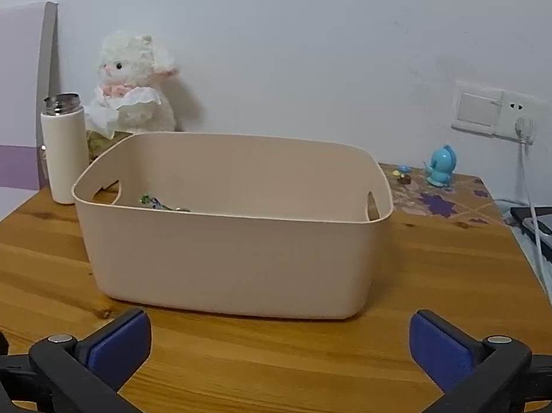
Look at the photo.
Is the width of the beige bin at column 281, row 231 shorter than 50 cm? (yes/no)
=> yes
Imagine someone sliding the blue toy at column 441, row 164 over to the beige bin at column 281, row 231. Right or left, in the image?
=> left
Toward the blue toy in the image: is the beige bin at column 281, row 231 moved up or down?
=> up
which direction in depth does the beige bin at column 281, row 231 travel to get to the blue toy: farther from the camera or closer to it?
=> farther
